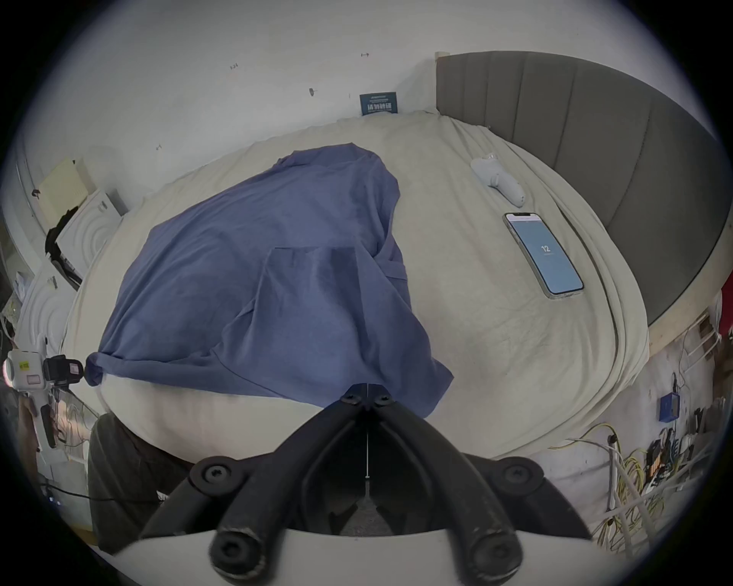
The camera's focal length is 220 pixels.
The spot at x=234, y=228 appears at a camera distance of 32.3 cm.
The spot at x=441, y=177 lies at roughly 32.7 cm from the camera.
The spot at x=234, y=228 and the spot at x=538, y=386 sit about 46.9 cm from each other.
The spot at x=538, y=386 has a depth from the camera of 14.3 cm.
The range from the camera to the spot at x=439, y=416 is 14.9 cm.
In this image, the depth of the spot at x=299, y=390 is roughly 16.8 cm.
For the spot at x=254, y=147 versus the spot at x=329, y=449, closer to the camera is the spot at x=329, y=449.
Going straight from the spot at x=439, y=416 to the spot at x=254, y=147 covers 106.3 cm.
